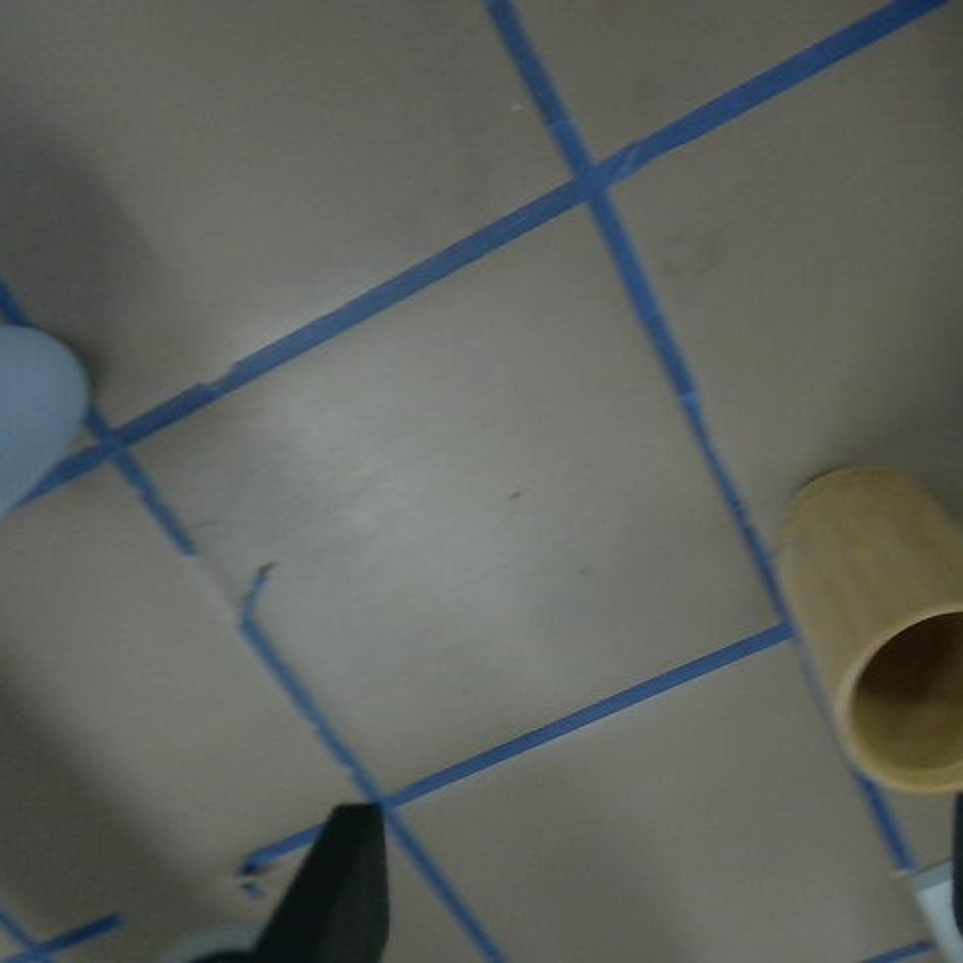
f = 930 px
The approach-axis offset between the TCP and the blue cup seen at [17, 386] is 20.9 cm.
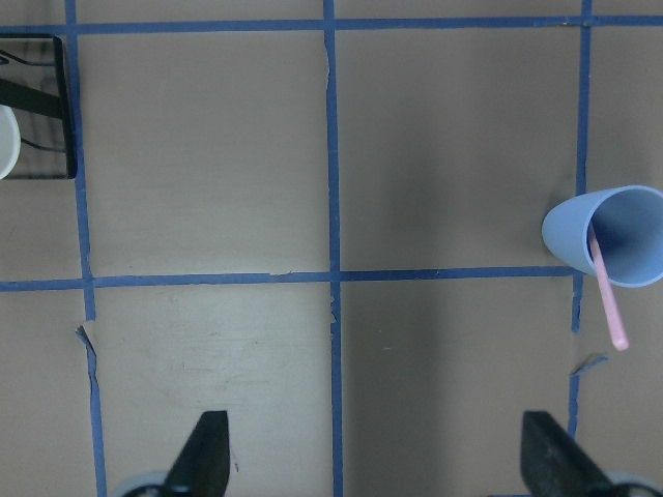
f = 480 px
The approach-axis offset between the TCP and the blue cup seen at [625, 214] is 28.1 cm.
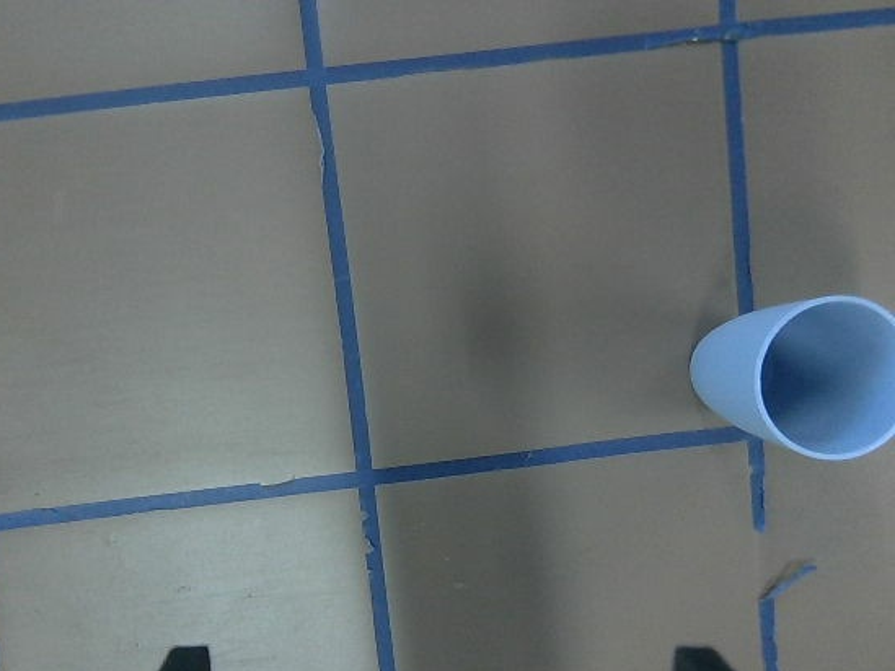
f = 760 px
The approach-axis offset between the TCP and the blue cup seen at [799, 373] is 29.6 cm.
